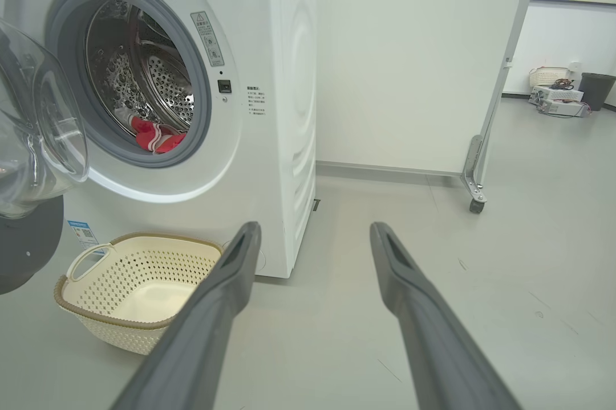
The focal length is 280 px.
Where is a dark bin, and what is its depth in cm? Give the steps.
Location: (598, 87)
Endpoints: (580, 80), (607, 95)
Span in the image = √((607 − 580)² + (95 − 80)²) = 31 px
Actual span ≈ 24.9 cm
Depth = focal length × actual span ÷ span in the image = 280 × 24.9 ÷ 31 = 224.9 cm
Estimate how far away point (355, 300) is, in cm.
69.7
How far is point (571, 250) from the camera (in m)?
0.856
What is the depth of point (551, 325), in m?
0.639
